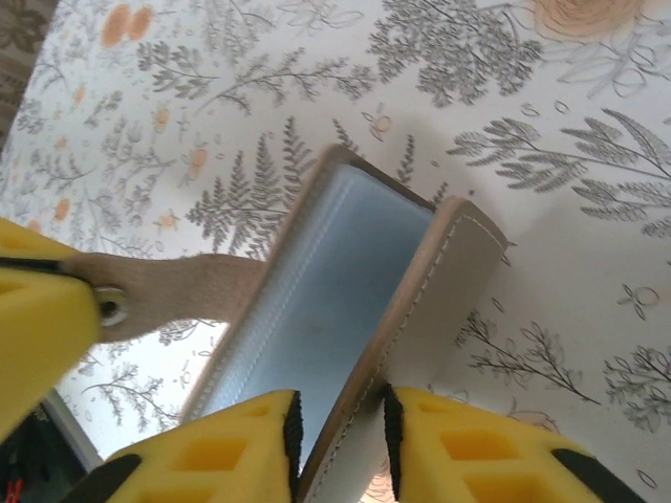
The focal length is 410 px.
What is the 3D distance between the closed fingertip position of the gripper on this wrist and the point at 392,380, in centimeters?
1.3

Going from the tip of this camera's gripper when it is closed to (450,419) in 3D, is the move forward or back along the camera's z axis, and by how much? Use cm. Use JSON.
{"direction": "back", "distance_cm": 2.0}

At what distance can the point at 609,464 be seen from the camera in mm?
121

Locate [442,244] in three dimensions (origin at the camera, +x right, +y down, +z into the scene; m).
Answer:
(0.022, -0.001, 0.085)

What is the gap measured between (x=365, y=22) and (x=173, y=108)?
14.7 centimetres

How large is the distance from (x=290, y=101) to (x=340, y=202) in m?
0.125

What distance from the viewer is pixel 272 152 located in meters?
0.219

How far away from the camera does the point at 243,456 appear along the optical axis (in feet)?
0.212

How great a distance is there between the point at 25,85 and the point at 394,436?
0.592m

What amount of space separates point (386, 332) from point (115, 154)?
0.980 feet

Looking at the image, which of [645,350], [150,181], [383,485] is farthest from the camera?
[150,181]

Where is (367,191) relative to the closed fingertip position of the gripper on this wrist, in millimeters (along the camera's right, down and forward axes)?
(7, -53, 23)

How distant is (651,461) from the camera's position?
0.117 metres

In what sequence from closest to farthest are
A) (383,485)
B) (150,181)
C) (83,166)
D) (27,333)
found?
(27,333) → (383,485) → (150,181) → (83,166)

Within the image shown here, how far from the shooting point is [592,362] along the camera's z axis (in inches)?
5.05

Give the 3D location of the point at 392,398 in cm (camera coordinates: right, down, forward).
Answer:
(1.1, 3.0, 8.3)

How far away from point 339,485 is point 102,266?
7.2 centimetres

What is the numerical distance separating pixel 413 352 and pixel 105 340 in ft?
0.222

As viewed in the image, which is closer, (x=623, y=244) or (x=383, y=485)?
(x=623, y=244)

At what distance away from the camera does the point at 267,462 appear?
0.062 metres

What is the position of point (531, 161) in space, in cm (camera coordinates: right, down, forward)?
(7.0, -3.3, 14.9)

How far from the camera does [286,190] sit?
0.209 metres

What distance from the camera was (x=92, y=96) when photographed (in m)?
0.344

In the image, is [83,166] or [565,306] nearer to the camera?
[565,306]

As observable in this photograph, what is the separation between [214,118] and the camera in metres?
0.251

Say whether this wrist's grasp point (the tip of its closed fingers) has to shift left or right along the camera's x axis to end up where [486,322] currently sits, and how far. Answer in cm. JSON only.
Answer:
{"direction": "right", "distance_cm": 5.2}

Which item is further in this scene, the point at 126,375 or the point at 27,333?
the point at 126,375
